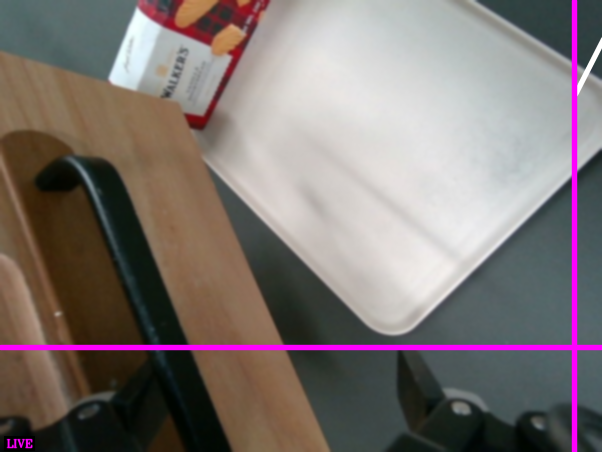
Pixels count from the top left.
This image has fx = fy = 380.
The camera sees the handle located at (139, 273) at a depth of 4.9 in.
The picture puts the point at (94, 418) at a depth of 3.7 in.
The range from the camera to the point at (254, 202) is 16.4 in.
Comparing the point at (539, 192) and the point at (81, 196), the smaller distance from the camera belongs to the point at (81, 196).
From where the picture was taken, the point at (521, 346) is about 12.4 in away.
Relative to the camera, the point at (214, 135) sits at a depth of 17.0 in.
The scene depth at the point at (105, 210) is 5.0 in.
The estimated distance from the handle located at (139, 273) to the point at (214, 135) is 13.1 in.
